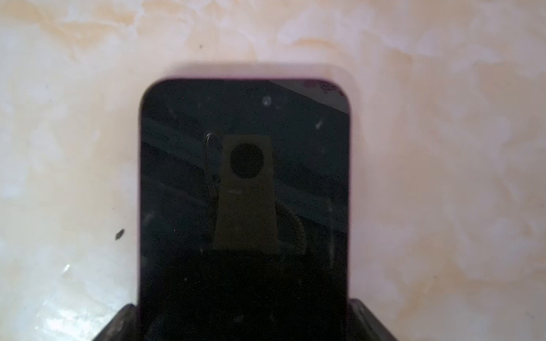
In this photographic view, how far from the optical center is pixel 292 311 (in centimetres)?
9.0

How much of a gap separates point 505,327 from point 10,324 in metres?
0.177

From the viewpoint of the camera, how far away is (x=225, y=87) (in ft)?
0.277

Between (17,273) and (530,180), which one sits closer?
(17,273)

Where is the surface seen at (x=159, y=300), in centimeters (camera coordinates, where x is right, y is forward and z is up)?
(-3.7, 8.4, -4.0)

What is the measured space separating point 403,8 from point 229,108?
0.072m

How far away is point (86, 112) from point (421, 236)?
0.414 feet

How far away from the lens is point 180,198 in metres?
0.084

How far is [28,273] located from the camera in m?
0.084

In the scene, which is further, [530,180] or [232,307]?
[530,180]

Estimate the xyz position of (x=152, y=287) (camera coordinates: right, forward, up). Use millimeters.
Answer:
(-40, 83, -36)

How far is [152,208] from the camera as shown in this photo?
0.272 feet

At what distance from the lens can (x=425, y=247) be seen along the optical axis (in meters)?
0.104

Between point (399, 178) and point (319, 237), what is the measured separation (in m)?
0.037

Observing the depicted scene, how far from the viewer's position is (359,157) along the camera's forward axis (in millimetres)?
100

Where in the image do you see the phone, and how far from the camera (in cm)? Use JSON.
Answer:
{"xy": [245, 185], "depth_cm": 8.7}

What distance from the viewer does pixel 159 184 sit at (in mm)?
83
